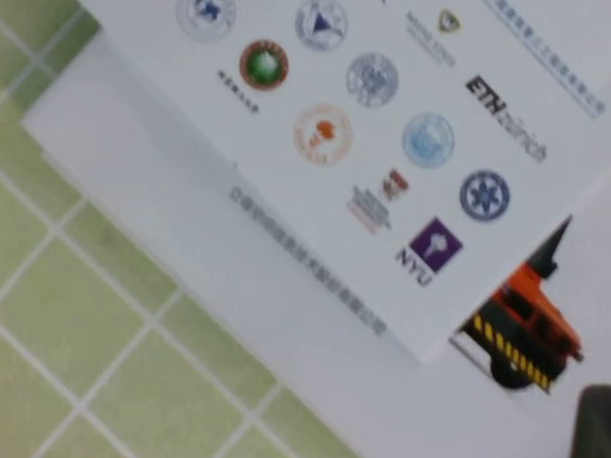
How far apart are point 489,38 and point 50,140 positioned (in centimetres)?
16.0

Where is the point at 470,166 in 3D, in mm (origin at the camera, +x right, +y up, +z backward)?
(57, 21, -289)

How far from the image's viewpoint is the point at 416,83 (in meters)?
0.288

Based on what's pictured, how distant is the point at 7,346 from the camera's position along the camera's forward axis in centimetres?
31.1

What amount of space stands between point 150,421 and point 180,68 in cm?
12.7

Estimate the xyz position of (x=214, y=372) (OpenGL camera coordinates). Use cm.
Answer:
(-3.3, -5.2, -30.5)

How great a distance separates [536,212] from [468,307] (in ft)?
0.132

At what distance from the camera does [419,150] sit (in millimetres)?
288

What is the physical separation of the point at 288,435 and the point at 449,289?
7.7 centimetres

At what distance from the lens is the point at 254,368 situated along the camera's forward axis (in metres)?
0.304

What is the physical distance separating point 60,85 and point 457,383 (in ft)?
0.578

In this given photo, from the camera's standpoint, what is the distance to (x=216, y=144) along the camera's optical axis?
28.6cm

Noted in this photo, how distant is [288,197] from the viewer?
0.939 feet

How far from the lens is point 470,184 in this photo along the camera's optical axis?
0.289 meters

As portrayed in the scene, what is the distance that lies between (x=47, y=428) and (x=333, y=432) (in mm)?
104

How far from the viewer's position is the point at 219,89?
28.6cm

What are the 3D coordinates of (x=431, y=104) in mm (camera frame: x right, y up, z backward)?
(43, 43, -289)

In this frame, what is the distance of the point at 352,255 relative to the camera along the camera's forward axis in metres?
0.286
